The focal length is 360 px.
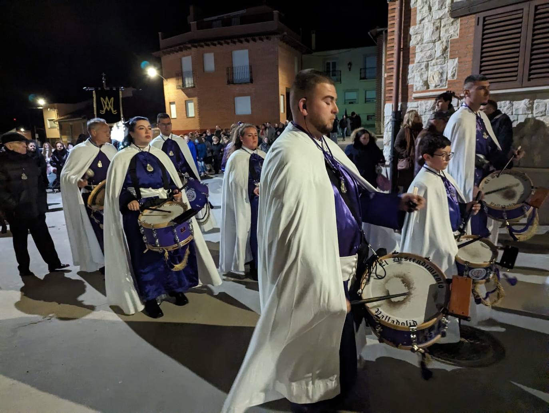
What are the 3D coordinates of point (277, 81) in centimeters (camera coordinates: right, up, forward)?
(25, 925, 2673)

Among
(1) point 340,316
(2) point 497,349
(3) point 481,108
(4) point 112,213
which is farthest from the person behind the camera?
(3) point 481,108

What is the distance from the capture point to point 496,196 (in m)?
4.09

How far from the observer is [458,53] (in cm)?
716

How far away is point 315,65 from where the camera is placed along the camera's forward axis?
33344 millimetres

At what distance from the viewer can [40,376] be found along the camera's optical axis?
3.07 metres

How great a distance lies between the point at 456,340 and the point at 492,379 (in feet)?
1.39

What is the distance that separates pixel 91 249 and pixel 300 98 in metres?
4.36

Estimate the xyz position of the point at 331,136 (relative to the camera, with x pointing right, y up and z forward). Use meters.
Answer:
(2.38, 2.91, 15.13)

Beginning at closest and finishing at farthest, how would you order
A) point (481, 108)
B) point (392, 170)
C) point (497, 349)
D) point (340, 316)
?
1. point (340, 316)
2. point (497, 349)
3. point (481, 108)
4. point (392, 170)

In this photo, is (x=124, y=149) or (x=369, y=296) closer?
(x=369, y=296)

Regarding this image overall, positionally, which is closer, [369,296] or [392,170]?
[369,296]

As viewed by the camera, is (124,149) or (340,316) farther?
(124,149)

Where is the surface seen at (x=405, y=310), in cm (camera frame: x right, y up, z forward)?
(78, -62, 216)

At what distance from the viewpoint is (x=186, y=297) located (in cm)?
441

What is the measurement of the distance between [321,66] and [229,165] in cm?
3142

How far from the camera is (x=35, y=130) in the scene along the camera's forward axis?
126 feet

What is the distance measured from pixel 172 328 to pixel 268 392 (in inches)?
75.0

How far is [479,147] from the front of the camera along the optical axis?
4543mm

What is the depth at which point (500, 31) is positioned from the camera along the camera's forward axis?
6621 mm

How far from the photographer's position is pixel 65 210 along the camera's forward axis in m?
5.27

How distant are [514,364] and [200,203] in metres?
3.41

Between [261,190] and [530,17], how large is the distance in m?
6.88
